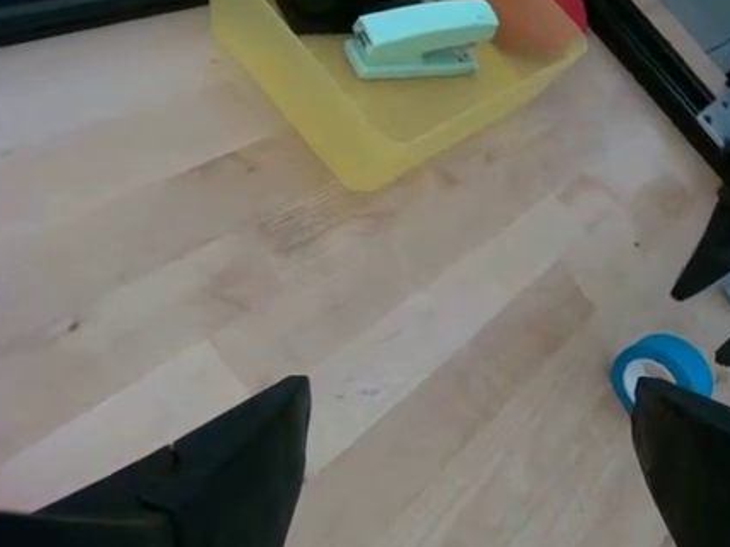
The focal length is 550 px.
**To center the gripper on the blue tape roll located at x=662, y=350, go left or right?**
right

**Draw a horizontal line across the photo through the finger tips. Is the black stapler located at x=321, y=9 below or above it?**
above

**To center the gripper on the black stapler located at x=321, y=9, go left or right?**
left

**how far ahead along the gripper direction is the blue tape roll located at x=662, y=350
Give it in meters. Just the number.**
0.237

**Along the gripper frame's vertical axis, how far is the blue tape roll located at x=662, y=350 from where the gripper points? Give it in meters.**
0.103 down

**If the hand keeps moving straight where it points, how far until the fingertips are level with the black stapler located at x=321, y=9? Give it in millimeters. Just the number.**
352

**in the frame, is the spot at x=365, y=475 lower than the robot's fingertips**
yes

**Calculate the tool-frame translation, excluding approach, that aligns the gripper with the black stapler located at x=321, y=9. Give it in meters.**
0.080 left / 0.117 up

